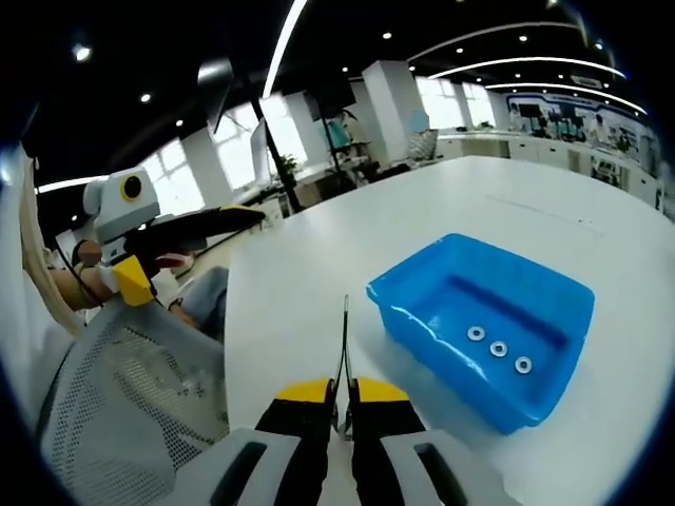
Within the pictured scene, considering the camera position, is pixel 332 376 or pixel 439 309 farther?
pixel 439 309

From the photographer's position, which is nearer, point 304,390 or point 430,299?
point 304,390

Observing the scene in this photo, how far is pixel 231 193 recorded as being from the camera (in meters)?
3.61

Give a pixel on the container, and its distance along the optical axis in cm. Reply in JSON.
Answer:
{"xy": [422, 290], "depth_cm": 21.5}

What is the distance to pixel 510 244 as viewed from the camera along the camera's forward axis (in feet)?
0.81

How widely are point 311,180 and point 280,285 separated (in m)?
1.90

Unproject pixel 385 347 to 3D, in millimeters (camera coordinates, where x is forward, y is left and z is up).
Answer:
(191, -41, -71)

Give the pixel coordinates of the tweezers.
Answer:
(345,337)

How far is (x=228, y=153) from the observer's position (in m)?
3.30

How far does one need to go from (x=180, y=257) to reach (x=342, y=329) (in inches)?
8.02

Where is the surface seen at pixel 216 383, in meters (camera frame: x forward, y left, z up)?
(0.206, 0.145, -0.133)

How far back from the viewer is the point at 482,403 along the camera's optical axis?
10.2cm

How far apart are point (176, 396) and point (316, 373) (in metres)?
0.15

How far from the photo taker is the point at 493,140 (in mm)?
2332

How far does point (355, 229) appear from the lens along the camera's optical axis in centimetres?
44.4

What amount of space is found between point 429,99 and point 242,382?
222.16 inches

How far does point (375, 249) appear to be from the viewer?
0.35 m

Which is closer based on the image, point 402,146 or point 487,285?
point 487,285

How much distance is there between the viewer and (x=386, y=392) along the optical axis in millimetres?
85
